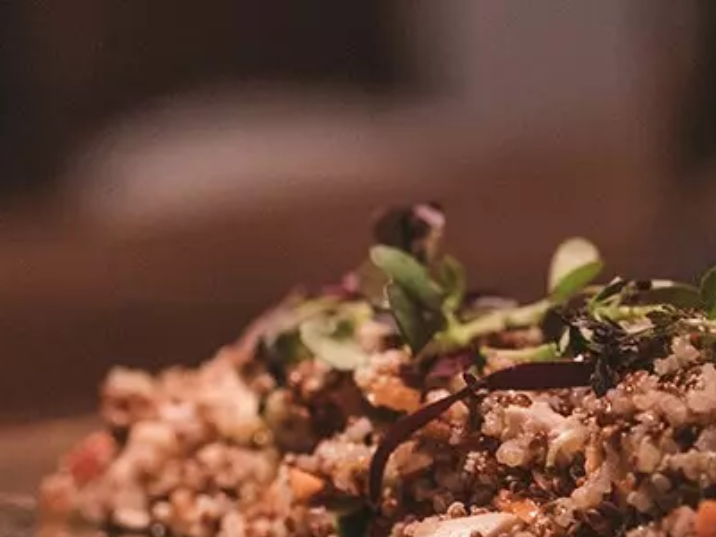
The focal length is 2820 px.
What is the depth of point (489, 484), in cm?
50.6
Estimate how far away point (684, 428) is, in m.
0.472
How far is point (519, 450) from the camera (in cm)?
49.7
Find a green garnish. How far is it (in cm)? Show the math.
Position in the image: (446, 294)
Endpoints: (389, 306), (596, 274)
Span in the image = sqrt((596 - 389)^2 + (306 - 274)^2) = 209 px
True span: about 4.1 cm
Distance = focal length * true span / span in the image = 2820 * 4.1 / 209 = 55.3 cm
